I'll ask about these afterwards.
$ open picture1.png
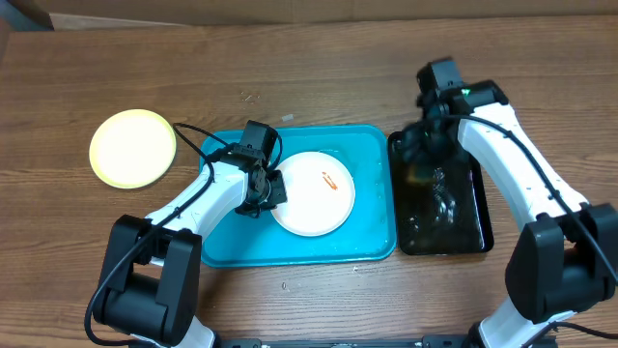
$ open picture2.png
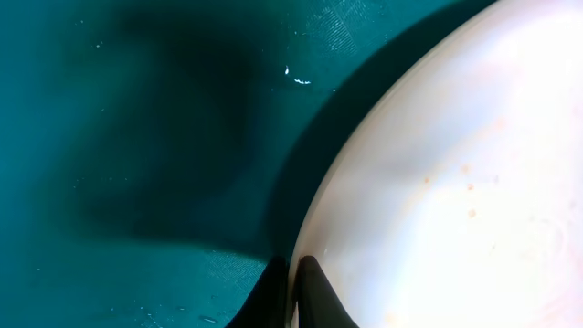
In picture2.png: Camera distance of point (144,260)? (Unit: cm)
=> 9.2
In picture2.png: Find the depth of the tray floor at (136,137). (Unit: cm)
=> 8.0
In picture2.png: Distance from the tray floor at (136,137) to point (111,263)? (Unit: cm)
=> 4.2
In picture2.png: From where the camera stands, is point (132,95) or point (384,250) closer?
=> point (132,95)
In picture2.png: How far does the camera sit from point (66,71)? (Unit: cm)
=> 7.4
